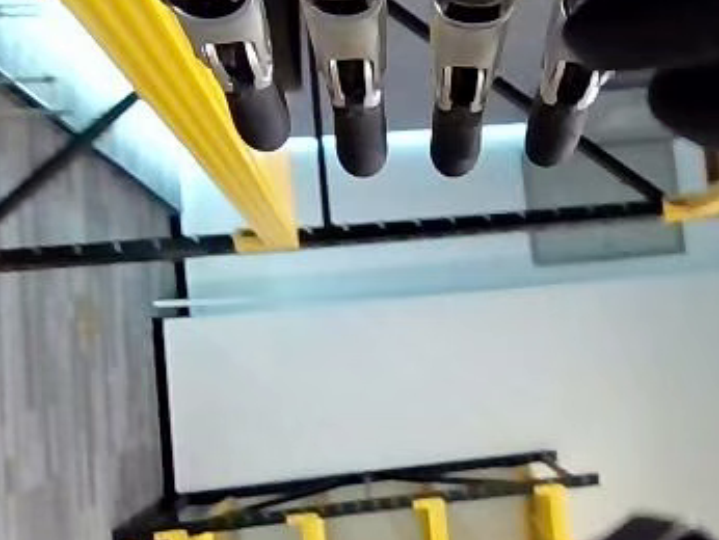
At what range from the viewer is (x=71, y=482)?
66.59 inches

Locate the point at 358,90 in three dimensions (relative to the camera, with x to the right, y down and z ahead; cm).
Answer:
(0.0, -4.6, 16.3)

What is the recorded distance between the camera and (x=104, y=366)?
74.70 inches

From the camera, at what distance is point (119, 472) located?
6.360 feet

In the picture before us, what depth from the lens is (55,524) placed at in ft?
5.265

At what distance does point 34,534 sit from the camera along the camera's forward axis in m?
1.519

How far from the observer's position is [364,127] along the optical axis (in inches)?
7.09

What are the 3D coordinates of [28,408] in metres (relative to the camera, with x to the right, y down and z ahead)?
(-0.694, 0.296, 1.539)

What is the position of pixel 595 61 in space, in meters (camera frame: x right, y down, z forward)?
(0.029, -0.026, 0.074)

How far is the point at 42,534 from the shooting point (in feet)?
5.100

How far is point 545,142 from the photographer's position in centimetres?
19.2

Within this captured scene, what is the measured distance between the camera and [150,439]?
2.150 meters
